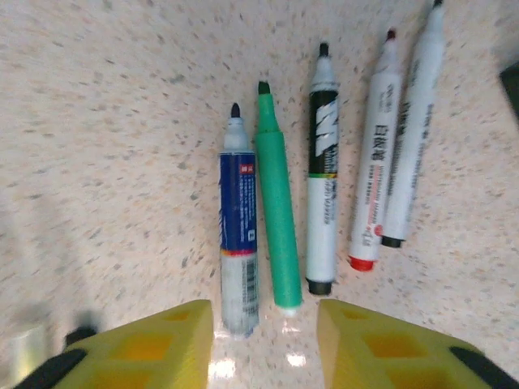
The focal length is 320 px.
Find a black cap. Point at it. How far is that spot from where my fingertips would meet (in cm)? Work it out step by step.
Where the fingertips would meet: pixel (265, 315), depth: about 9.3 cm
Black cap: pixel (316, 288), depth: about 17.2 cm
Ahead = object depth - fingertip depth = 17.2 - 9.3 = 7.9 cm
Right of the fingertips: about 2.9 cm
Down from the fingertips: about 1.4 cm
Distance = sqrt(ahead^2 + right^2 + down^2) = sqrt(7.9^2 + 2.9^2 + 1.4^2) = 8.5 cm
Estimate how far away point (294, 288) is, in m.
0.167
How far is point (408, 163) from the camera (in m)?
0.172
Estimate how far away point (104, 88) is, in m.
0.157
